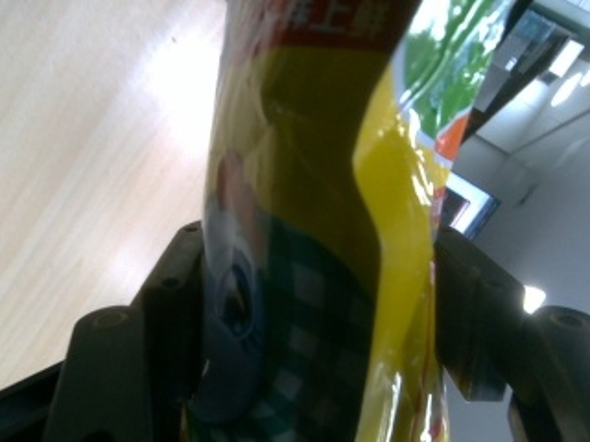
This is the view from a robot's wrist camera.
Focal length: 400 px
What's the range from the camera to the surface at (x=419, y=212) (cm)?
It's about 6.3 centimetres away.
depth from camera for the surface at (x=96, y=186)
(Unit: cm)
Somewhere near 23.6 centimetres.
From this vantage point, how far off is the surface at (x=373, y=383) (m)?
Maybe 0.065 metres.
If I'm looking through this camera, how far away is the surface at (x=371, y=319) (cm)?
Close to 6.3 centimetres.
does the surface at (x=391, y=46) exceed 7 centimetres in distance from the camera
no
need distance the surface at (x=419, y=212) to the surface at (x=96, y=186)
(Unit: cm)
My estimate is 22.2 centimetres.
